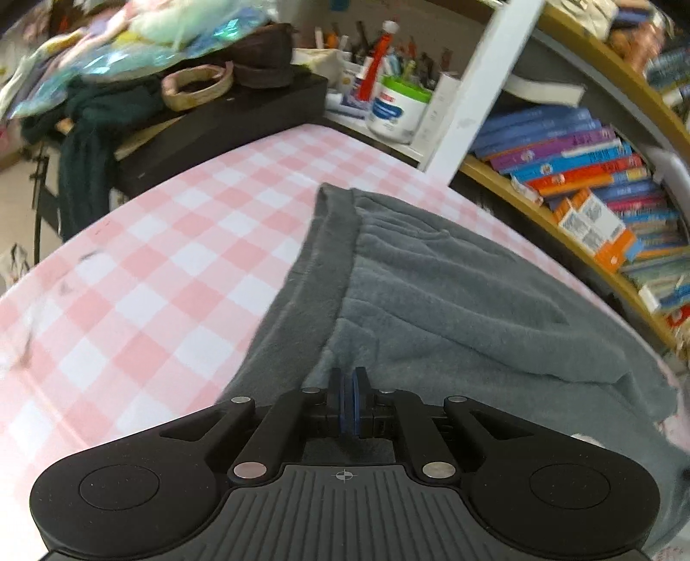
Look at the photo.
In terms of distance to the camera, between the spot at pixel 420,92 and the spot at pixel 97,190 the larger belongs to the spot at pixel 420,92.
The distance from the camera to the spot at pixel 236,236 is 22.4 cm.
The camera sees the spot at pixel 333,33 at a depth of 49.0 cm.
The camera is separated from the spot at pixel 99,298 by 15.3 cm.
